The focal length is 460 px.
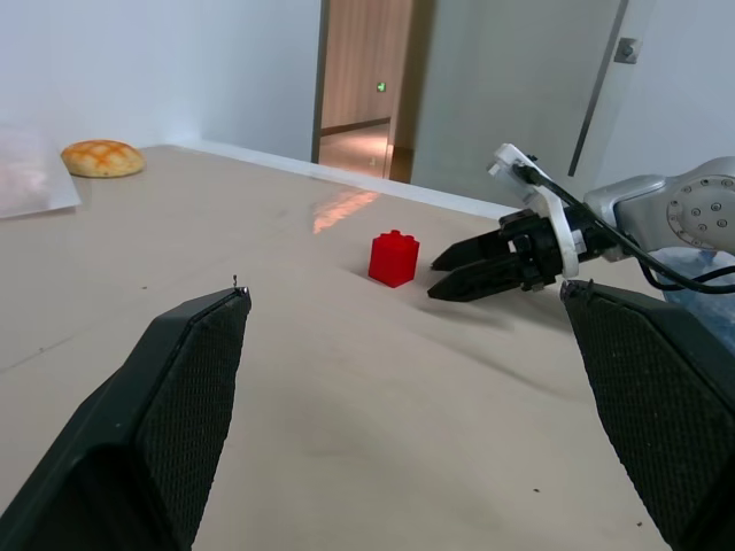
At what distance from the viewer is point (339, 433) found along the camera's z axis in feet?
0.780

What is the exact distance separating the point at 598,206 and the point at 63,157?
0.647 m

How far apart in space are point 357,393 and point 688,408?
0.715 feet

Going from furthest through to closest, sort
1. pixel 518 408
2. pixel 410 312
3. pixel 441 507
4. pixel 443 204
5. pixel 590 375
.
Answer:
pixel 443 204 > pixel 410 312 > pixel 518 408 > pixel 441 507 > pixel 590 375

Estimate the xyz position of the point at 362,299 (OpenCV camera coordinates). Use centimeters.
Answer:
(-0.6, 2.2, 37.4)

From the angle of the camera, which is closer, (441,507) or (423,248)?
(441,507)

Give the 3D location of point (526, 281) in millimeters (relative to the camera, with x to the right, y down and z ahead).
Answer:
(121, 8, 352)

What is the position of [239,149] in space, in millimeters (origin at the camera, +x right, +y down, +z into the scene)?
(-242, -227, 841)

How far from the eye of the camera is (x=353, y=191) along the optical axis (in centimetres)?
68.5

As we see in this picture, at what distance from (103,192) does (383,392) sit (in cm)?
47.4

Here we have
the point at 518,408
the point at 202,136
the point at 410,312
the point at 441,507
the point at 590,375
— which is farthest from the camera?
the point at 202,136

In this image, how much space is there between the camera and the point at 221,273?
388mm

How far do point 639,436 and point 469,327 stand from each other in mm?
278

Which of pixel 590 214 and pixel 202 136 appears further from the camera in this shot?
pixel 202 136

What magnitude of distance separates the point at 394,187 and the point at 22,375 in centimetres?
57.4

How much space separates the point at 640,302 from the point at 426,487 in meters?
0.166

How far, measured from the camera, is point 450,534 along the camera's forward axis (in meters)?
0.192

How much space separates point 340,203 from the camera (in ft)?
2.031

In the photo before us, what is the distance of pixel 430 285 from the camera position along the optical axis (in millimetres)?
412

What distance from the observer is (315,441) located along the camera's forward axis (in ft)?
0.757

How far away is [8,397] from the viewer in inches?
9.30

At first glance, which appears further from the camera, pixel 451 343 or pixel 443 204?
pixel 443 204

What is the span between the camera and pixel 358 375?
0.284m
